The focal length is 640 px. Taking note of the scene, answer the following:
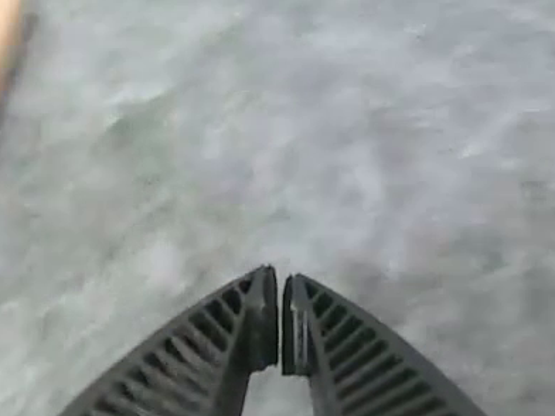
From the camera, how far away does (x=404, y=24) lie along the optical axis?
20.6 centimetres

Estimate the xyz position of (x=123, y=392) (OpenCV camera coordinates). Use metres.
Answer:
(-0.022, 0.026, 0.095)

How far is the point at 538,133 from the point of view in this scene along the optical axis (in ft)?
0.63

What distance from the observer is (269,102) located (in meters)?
0.19

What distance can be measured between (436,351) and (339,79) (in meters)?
0.09

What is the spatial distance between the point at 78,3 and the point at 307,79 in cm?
7.7

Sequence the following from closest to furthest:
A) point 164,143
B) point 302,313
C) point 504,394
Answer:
point 302,313 → point 504,394 → point 164,143

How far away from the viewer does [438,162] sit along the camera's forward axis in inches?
7.39

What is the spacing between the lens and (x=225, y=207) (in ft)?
0.60

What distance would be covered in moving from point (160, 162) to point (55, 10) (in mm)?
63

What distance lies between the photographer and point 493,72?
200 mm

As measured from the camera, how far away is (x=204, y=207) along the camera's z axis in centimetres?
18.1

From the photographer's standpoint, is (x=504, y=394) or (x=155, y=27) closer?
(x=504, y=394)

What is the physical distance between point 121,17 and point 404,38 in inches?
3.56

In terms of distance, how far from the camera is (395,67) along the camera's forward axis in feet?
0.66

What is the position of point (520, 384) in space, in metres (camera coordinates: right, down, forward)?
(0.064, 0.046, 0.166)

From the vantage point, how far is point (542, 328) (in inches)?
6.74

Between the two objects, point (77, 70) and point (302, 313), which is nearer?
point (302, 313)

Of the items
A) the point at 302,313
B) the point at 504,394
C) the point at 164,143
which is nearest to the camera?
the point at 302,313

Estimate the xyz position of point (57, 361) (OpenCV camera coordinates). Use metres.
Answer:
(-0.054, 0.038, 0.166)

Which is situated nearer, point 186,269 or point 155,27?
point 186,269

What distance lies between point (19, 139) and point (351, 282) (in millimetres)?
102

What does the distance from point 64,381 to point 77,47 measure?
0.10 metres
